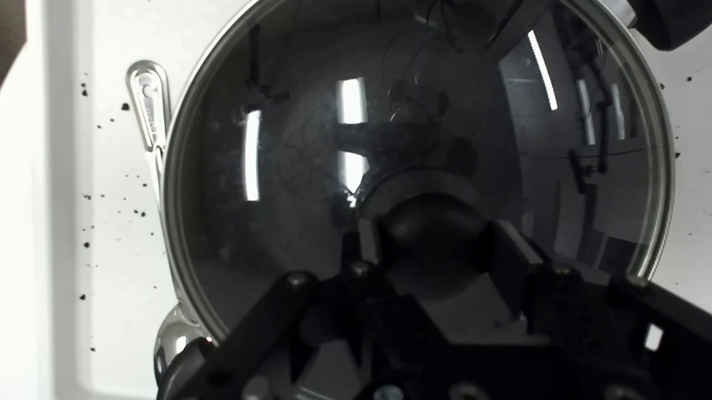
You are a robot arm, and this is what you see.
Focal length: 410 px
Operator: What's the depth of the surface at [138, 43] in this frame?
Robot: 29.3 centimetres.
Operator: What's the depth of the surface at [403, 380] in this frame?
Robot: 8.3 centimetres.
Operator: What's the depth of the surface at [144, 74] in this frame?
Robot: 29.8 centimetres.
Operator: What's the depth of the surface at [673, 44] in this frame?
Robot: 19.0 centimetres.
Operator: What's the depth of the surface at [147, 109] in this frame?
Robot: 30.3 centimetres.
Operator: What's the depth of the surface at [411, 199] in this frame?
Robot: 15.7 centimetres.
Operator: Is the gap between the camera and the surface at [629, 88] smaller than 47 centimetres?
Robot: Yes.
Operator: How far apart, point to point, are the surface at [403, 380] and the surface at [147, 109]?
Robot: 29.4 centimetres.
